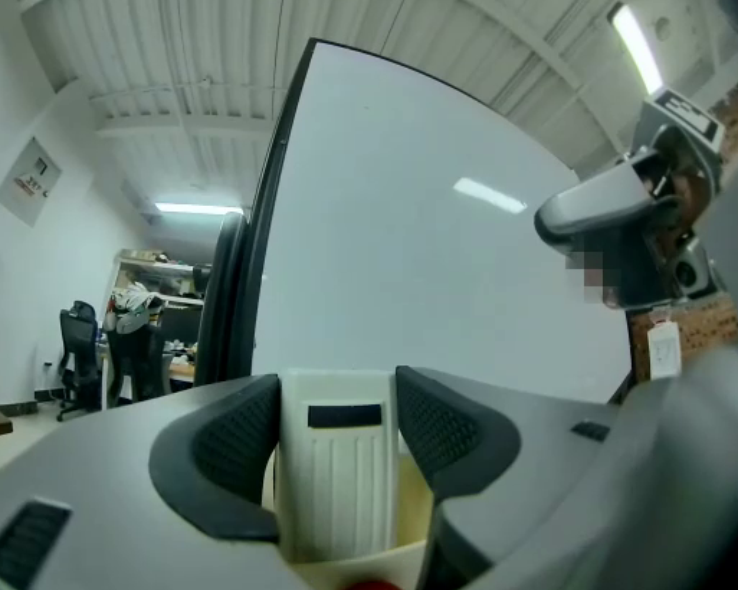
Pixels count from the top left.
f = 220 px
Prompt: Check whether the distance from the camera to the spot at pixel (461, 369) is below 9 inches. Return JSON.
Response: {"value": true}

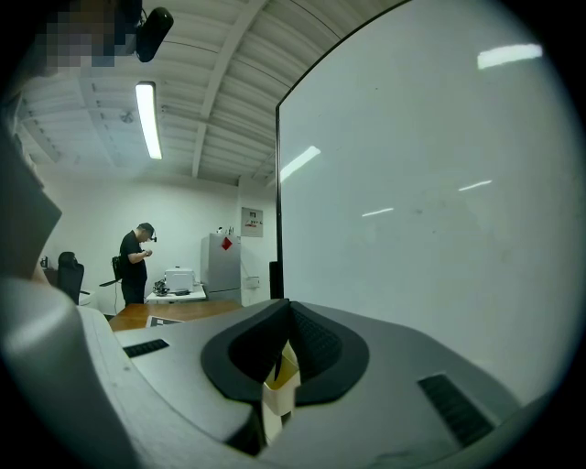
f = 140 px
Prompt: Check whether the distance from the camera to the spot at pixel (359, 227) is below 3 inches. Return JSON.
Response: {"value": false}

